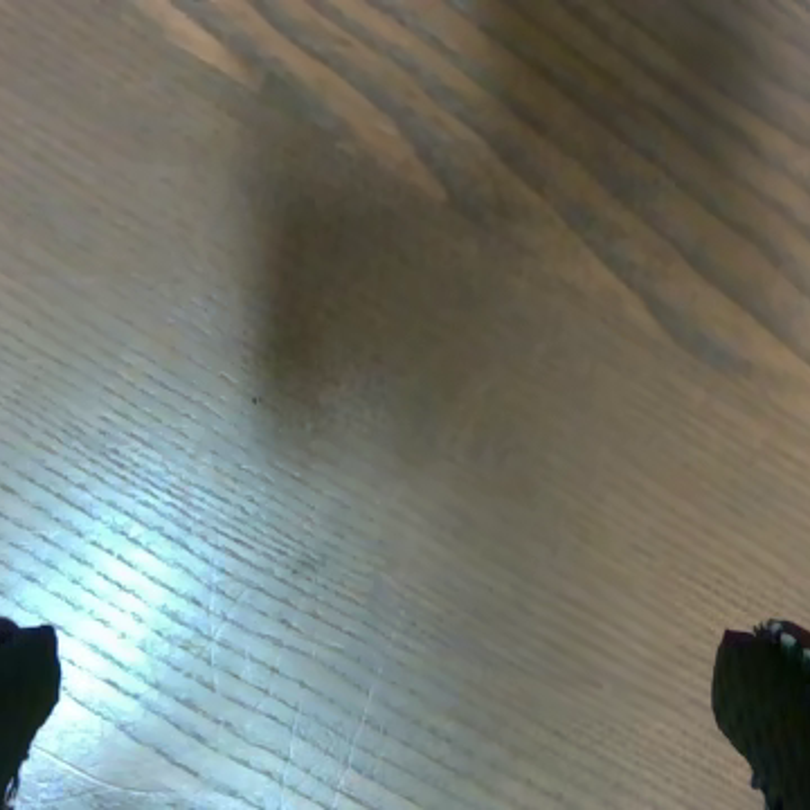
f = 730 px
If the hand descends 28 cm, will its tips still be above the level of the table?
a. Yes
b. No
b

